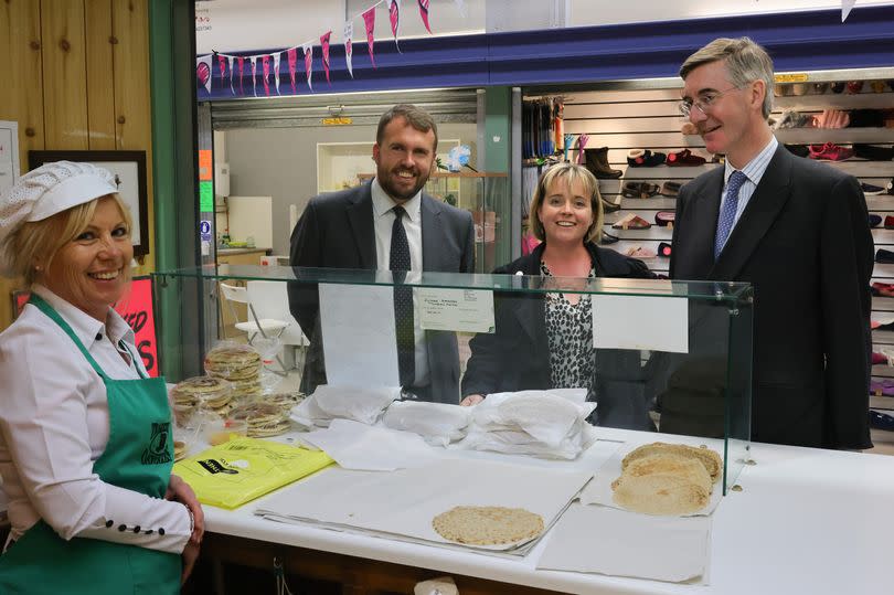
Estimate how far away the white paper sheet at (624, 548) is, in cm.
167.2
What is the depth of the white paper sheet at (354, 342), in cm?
253.1
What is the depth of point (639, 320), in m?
2.123
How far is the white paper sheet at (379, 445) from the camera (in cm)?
228.3
